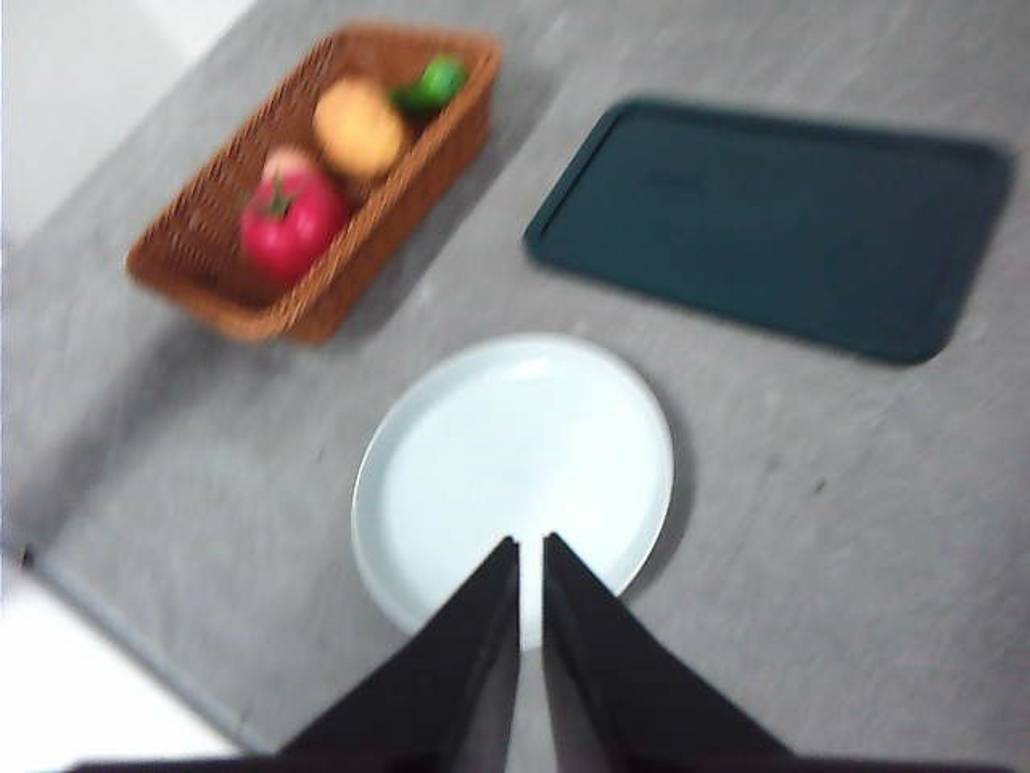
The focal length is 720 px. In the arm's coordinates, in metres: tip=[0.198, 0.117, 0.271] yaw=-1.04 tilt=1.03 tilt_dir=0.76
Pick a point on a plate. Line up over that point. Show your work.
Plate: pixel (512, 467)
Going straight down, the gripper lands at: (729, 771)
Offset right in the image ≈ -0.097 m
Offset up in the image ≈ 0.157 m
Image right, in the arm's axes = (cos(yaw), sin(yaw)) = (cos(-1.04), sin(-1.04)) = (0.506, -0.862)
Image up, in the arm's axes = (-sin(yaw), cos(yaw)) = (0.862, 0.506)
Move = offset right × image right + offset up × image up = -0.097 × (0.506, -0.862) + 0.157 × (0.862, 0.506) = (0.086, 0.163) m
Target = tip + move = (0.198, 0.117) + (0.086, 0.163) = (0.284, 0.280) m
Length of the move = √(0.086² + 0.163²) = 0.184 m
Lined up before moving (within 0.02 m)? 0.184 ≥ 0.02, so no
